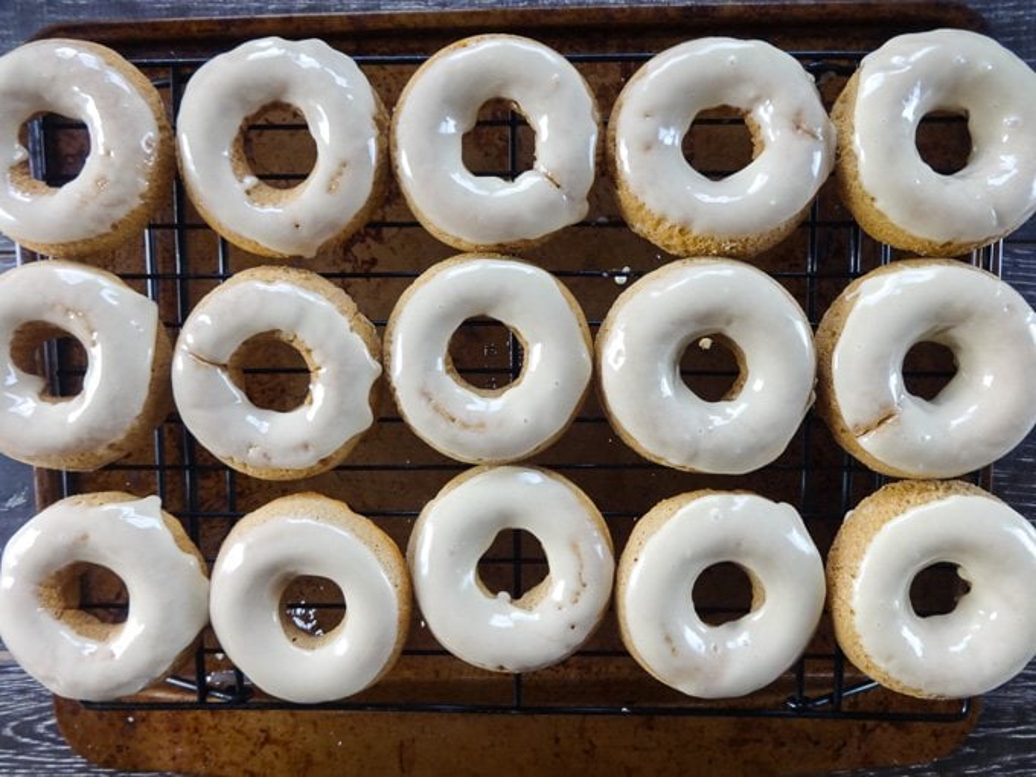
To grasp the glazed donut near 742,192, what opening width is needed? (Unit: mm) About 83 mm.
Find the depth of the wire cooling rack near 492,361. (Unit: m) 0.518 m.
